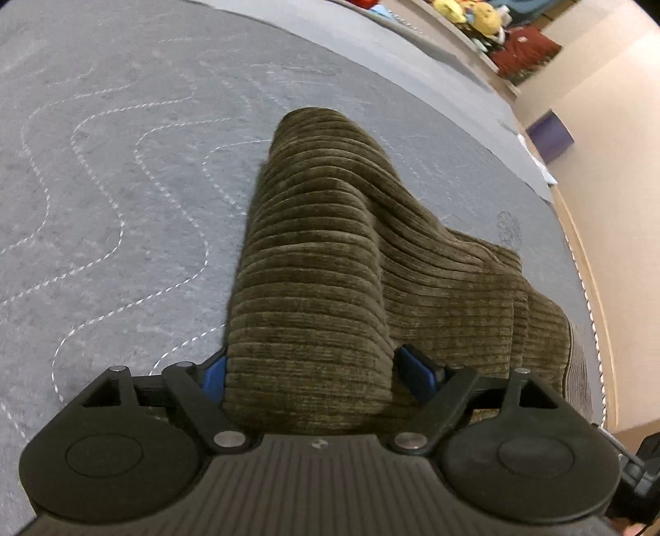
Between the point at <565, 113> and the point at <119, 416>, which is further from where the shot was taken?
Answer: The point at <565, 113>
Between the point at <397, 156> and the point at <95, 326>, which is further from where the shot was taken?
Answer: The point at <397, 156>
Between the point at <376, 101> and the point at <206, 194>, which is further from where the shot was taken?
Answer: The point at <376, 101>
